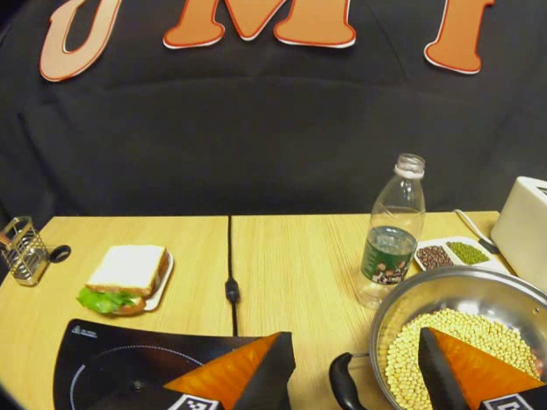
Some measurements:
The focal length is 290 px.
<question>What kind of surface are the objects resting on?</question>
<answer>They are on a table with a light wood-look top.</answer>
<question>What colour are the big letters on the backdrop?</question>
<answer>The letters are orange with pale edges.</answer>
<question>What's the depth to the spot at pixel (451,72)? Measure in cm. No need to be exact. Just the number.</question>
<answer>39</answer>
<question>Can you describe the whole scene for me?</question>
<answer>A tabletop stands in front of a dark cloth backdrop, with a sandwich on the left and a clear plastic bottle with a green label on the right. In front are a black cooktop and a metal pan full of pale yellow beans or similar pieces. Two orange and black gripper fingers reach in from the bottom edge.</answer>
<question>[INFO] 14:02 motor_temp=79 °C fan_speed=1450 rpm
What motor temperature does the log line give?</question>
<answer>79 °C</answer>
